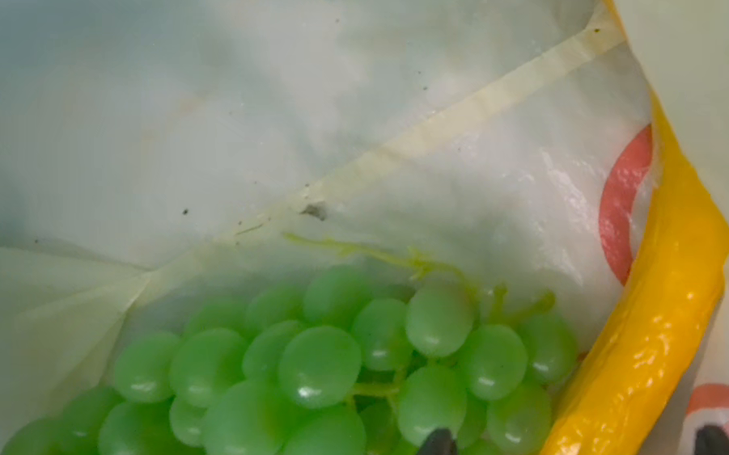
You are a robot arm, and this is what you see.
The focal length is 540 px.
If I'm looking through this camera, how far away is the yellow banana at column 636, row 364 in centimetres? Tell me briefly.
Approximately 13.7 cm.
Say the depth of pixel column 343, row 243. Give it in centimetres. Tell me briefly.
It's 19.0 cm away.
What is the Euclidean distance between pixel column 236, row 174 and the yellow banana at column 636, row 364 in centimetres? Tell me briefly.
Around 13.5 cm.
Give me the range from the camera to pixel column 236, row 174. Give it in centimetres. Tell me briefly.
19.7 cm.
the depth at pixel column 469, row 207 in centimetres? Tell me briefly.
It's roughly 17.2 cm from the lens.
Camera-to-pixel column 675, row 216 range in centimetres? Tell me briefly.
Its depth is about 12.9 cm.
